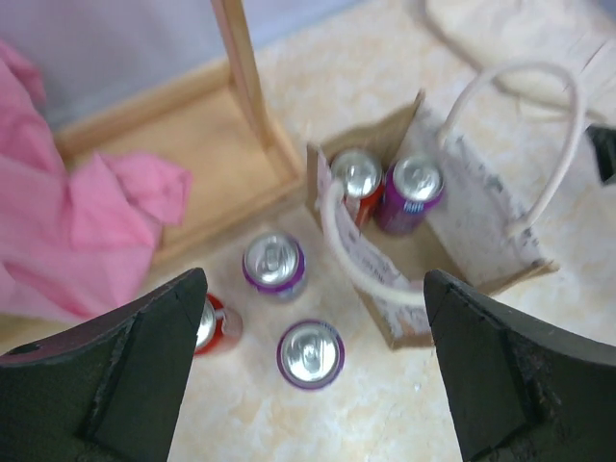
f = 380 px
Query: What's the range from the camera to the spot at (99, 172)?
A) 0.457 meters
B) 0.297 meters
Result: A
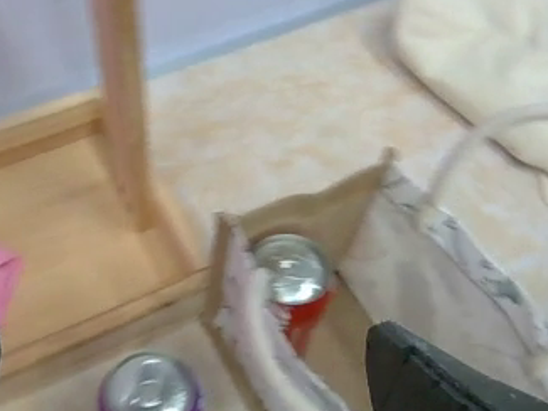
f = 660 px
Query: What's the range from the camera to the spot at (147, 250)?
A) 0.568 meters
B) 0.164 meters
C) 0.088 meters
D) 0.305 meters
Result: A
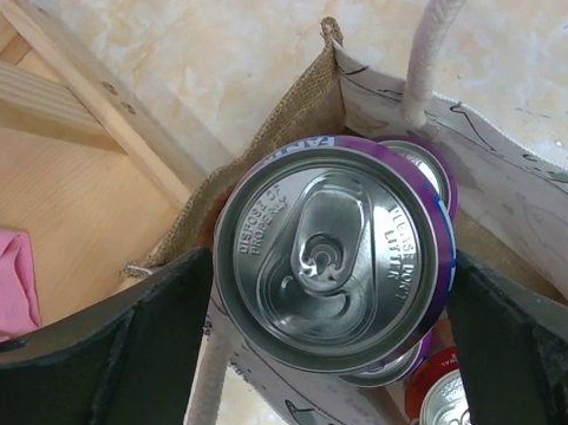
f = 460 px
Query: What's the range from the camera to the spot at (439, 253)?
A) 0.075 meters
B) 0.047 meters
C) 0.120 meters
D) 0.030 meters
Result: C
